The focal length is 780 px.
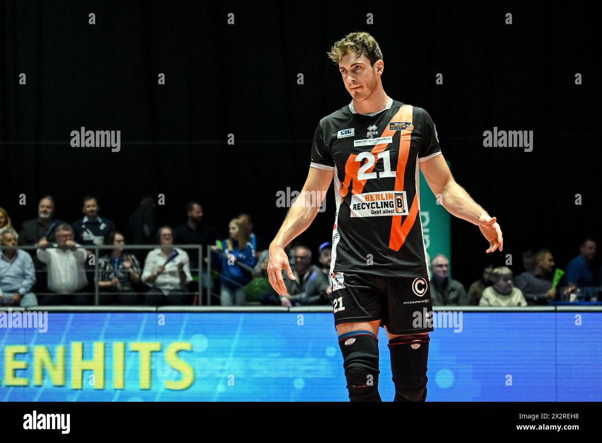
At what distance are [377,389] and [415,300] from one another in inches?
16.6

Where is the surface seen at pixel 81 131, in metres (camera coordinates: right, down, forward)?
(-2.34, -0.96, 8.36)

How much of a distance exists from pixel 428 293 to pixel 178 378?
3.42 metres

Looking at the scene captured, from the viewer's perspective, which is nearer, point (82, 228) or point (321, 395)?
point (321, 395)

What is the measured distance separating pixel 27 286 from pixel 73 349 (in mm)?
962

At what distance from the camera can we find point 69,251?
7.08 meters

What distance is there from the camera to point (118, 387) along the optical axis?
6.30 meters

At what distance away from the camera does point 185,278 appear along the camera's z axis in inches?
276

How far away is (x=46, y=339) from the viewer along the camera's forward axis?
6.41 metres

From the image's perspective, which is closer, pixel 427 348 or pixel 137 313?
pixel 427 348

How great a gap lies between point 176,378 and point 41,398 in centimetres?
109

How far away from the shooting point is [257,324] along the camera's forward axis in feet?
20.9

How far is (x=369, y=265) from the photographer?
341 cm

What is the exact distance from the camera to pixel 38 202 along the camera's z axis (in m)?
8.45

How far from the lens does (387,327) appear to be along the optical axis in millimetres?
3475

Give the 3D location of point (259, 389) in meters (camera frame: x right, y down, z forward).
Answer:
(-0.34, 1.35, 6.31)

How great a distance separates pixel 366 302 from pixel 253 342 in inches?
122

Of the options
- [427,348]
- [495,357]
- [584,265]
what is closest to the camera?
[427,348]

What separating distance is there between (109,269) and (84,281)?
0.24 m

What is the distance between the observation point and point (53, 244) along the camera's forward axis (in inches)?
281

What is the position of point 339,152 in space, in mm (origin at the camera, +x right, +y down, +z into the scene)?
(173, -309, 3508)

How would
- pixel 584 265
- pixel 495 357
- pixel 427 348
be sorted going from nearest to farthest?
1. pixel 427 348
2. pixel 495 357
3. pixel 584 265
